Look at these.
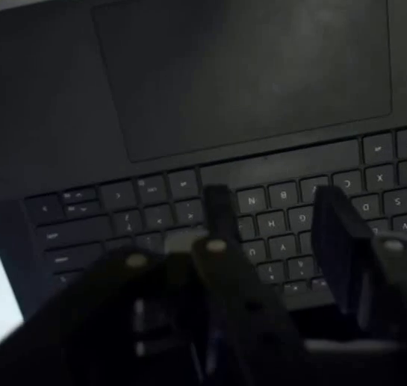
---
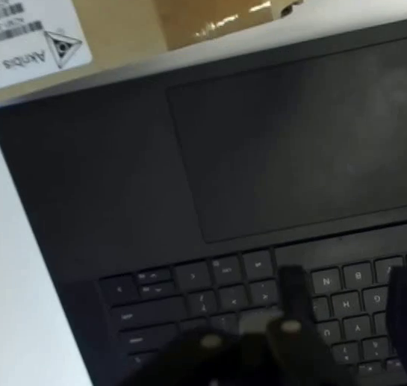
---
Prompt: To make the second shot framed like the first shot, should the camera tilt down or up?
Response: down

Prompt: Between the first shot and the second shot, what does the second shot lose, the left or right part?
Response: right

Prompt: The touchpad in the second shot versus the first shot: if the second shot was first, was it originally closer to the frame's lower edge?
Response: yes

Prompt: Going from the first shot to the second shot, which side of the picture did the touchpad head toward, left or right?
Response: right

